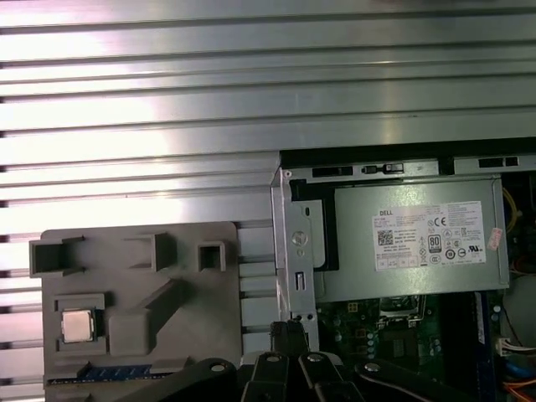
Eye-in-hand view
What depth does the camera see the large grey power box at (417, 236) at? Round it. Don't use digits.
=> twenty-three centimetres
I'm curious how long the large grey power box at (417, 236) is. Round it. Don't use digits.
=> twelve centimetres
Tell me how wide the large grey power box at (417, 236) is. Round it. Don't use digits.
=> eight centimetres
